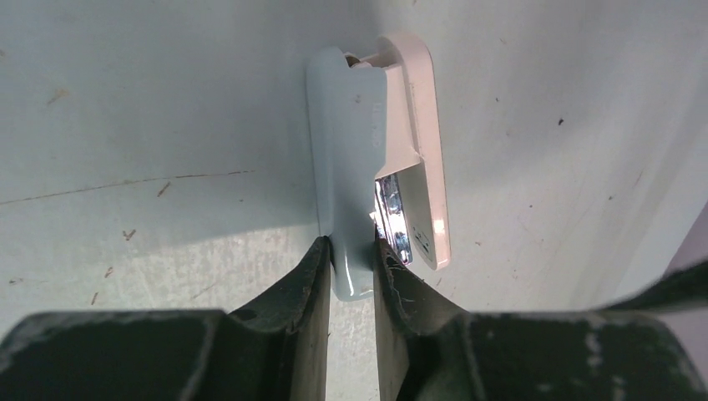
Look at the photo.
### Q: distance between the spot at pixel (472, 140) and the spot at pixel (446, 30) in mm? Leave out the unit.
62

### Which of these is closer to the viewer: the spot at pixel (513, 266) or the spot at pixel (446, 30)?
spot at pixel (446, 30)

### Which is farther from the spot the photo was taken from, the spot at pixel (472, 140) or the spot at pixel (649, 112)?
spot at pixel (649, 112)

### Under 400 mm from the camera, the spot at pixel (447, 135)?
Yep

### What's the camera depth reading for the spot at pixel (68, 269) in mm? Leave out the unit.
114

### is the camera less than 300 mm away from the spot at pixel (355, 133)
Yep

